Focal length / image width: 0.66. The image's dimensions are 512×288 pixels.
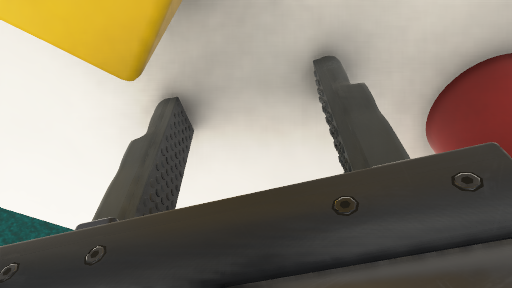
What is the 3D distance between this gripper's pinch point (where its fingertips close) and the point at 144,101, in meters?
0.048

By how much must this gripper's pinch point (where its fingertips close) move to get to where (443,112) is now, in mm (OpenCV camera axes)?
(85, 7, -5)

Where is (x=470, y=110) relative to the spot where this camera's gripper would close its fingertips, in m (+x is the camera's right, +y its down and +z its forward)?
(0.088, 0.008, -0.019)

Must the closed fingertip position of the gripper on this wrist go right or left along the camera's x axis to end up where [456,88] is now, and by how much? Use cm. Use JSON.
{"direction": "right", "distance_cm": 8.9}

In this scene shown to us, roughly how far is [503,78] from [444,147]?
0.034 m

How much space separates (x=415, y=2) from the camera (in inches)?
5.18

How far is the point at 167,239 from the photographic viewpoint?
0.067 m

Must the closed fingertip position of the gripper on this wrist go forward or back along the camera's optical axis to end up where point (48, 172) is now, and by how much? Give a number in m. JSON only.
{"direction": "forward", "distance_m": 0.025}

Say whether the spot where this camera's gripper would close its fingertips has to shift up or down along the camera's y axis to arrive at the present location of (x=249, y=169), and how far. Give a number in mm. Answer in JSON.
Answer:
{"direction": "down", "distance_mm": 35}

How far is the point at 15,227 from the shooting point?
1.684 ft

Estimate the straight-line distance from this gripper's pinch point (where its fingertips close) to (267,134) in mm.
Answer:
22

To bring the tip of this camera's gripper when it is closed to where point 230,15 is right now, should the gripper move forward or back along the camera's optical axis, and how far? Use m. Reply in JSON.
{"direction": "back", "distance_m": 0.021}

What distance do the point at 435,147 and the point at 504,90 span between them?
1.54 inches

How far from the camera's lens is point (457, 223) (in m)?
0.053

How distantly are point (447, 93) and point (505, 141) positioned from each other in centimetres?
3.9

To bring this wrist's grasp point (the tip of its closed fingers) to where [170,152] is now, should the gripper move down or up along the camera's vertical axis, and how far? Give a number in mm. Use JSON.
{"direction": "down", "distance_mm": 24}

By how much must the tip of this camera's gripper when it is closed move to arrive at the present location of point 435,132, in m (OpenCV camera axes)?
(0.085, 0.016, 0.001)

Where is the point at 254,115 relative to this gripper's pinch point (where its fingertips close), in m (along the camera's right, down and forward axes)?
(0.002, 0.008, 0.006)

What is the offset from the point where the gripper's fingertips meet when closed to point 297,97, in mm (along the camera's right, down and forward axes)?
(22, 0, 1)

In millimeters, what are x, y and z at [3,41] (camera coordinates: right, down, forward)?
(-102, -42, 138)
